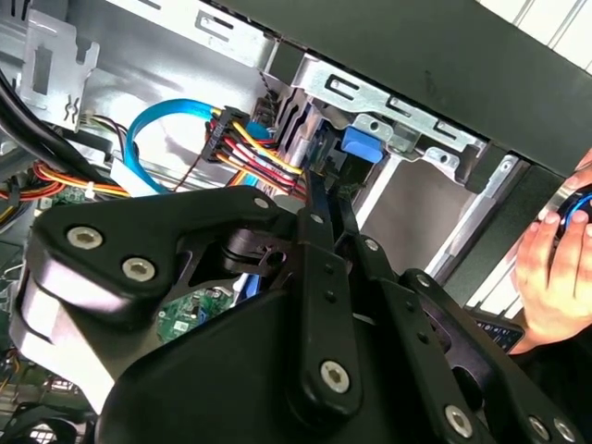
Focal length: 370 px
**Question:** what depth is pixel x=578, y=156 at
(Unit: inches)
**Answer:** About 5.8 inches

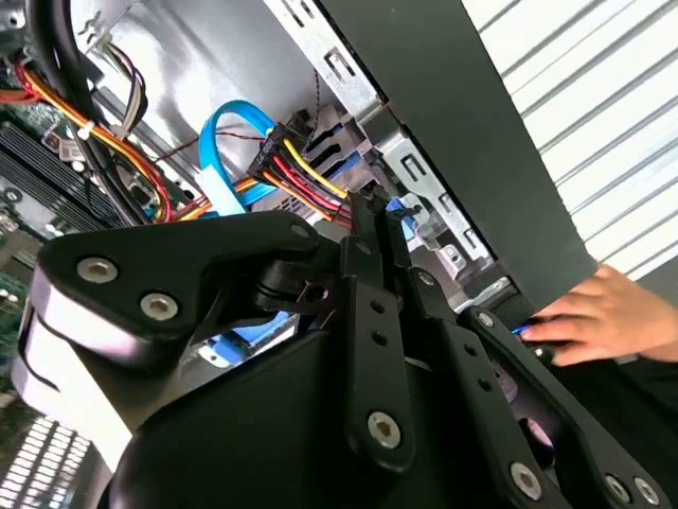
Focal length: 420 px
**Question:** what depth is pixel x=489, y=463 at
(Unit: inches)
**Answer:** About 2.6 inches

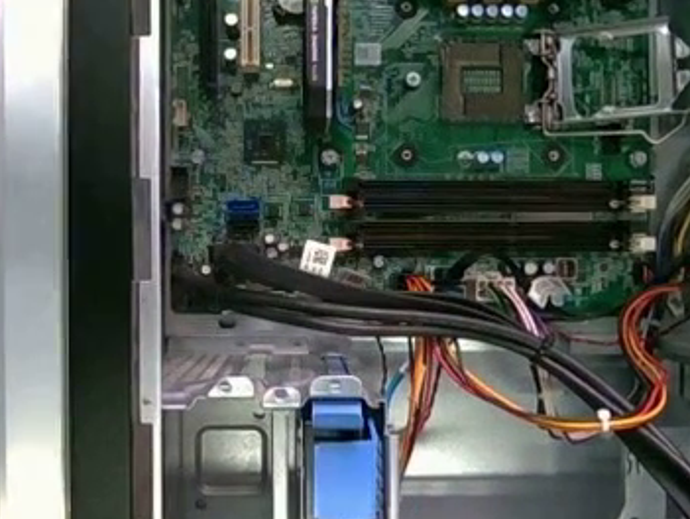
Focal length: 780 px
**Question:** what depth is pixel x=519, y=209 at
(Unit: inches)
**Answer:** About 15.5 inches

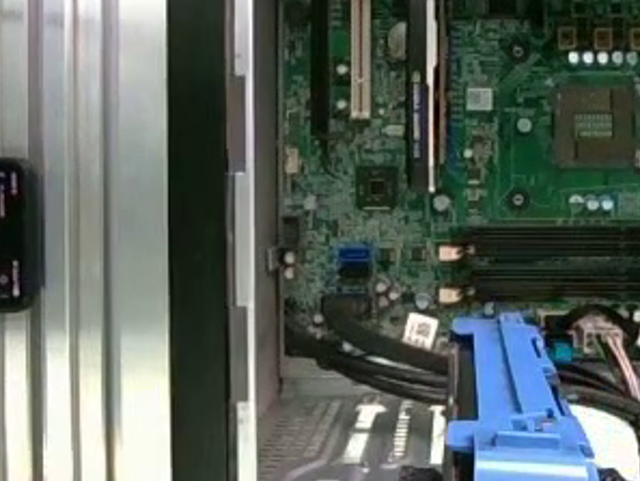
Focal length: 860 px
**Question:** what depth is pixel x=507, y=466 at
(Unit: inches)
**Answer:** About 5.1 inches

